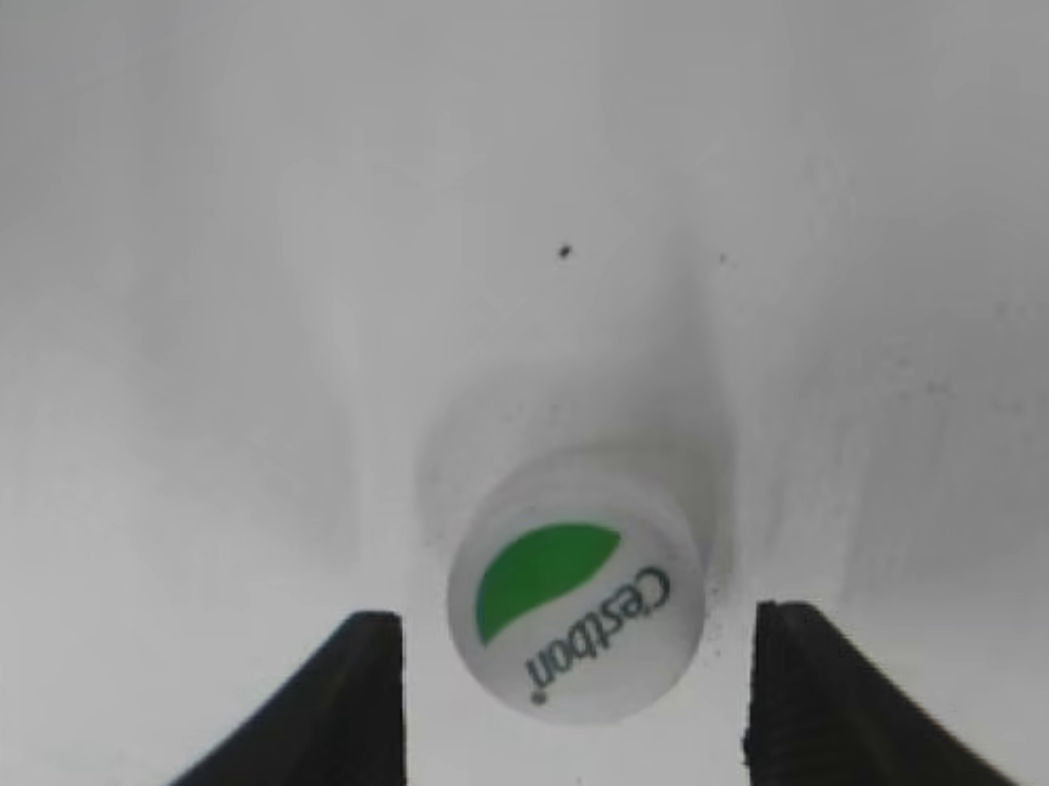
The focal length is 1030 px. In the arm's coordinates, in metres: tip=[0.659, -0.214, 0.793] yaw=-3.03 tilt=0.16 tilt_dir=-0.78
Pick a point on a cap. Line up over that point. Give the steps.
Cap: at (576, 601)
Going straight down, the gripper lands at: (591, 622)
Gap right in the picture ≈ 0.000 m
Gap up in the picture ≈ 0.011 m
Picture right, in the arm's axes = (cos(yaw), sin(yaw)) = (cos(-3.03), sin(-3.03)) = (-0.994, -0.111)
Picture up, in the arm's axes = (-sin(yaw), cos(yaw)) = (0.111, -0.994)
Move = gap right × picture right + gap up × picture up = 0.000 × (-0.994, -0.111) + 0.011 × (0.111, -0.994) = (0.001, -0.011) m
New position = tip + move = (0.659, -0.214) + (0.001, -0.011) = (0.660, -0.225) m
Length of the move = √(0.001² + (-0.011)²) = 0.011 m
Lined up to begin with (within 0.02 m)? 0.011 < 0.02, so yes
